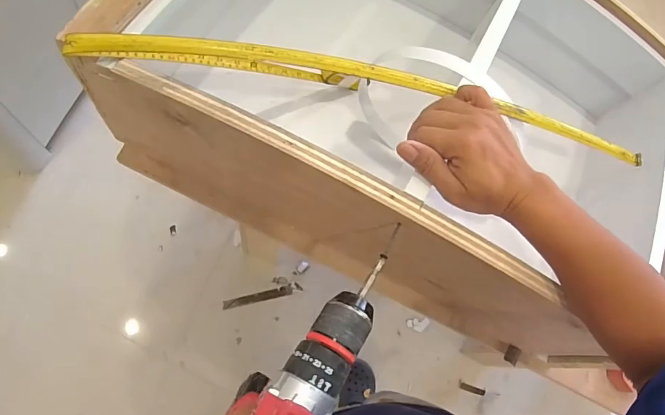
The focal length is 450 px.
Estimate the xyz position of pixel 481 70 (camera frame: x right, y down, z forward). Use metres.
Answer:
(0.152, -0.149, 0.436)

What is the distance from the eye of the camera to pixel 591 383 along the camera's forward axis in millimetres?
571

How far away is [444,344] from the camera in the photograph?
4.379 feet

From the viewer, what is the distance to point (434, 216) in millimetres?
379

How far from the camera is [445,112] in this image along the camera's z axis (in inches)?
15.55

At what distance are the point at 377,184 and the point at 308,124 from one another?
27.4cm

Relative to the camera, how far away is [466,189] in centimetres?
36.4

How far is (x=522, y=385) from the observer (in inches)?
48.90

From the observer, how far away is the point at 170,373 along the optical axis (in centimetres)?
121.0

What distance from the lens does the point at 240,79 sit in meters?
0.642

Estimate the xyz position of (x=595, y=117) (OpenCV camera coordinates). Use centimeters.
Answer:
(48.0, -19.1, 72.1)

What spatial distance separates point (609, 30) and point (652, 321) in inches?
19.22

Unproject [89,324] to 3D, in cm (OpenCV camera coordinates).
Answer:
(-78.0, 33.5, 123.0)

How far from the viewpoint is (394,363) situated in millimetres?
1334
